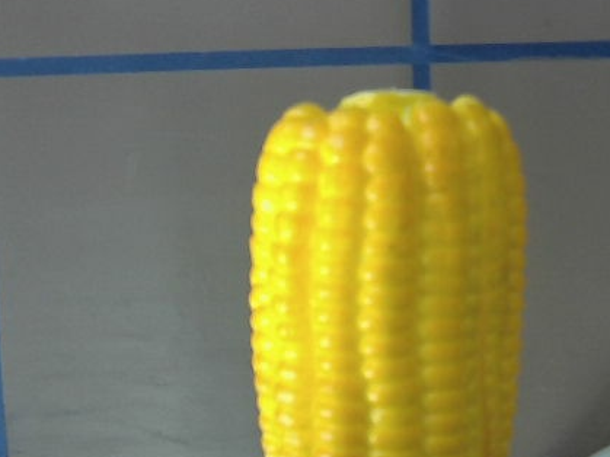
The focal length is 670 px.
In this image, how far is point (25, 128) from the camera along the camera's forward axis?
1.213 feet

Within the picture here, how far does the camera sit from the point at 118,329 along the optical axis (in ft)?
1.220

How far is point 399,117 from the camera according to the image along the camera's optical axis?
0.109 metres

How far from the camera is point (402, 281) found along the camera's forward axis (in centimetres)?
10.5

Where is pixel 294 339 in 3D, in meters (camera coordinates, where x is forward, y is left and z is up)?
(0.112, 0.002, -0.019)

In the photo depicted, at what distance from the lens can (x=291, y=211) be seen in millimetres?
110

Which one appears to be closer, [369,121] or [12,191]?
[369,121]

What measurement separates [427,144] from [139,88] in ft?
0.959

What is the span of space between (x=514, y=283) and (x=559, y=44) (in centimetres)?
29.9

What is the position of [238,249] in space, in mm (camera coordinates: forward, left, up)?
(372, 37, -12)

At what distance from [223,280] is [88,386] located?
0.313 feet

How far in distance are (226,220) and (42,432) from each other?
15.6cm

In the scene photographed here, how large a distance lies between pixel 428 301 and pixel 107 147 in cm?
29.8

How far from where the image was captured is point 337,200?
0.106m

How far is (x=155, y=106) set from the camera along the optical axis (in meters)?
0.370

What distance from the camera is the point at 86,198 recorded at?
0.371 meters

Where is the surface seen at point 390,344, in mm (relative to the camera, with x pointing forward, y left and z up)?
(106, -14, -18)

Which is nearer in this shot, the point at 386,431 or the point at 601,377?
the point at 386,431

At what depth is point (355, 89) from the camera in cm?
37.2

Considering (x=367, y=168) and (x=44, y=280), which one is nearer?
(x=367, y=168)
